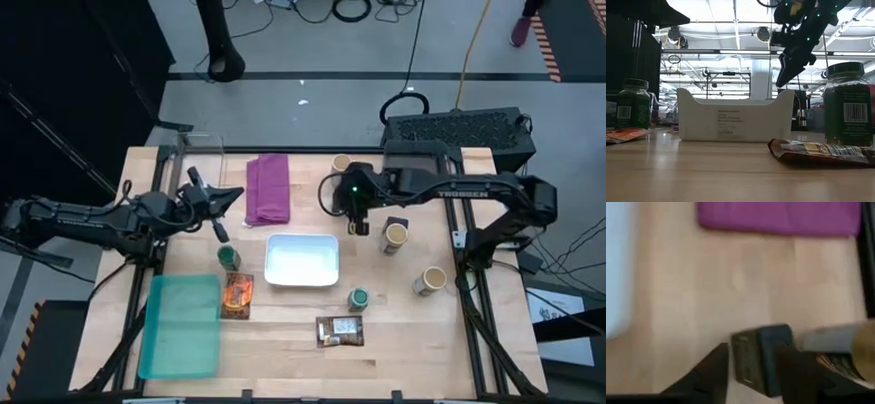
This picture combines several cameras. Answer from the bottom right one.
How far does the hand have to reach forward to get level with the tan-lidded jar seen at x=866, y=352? 1.8 in.
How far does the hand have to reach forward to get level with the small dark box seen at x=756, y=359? 1.9 in.
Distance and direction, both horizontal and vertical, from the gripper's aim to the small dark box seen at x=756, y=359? Move 0.5 in to the right and 1.4 in down.
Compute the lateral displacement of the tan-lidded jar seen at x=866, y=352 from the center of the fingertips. 3.9 in to the right, roughly.
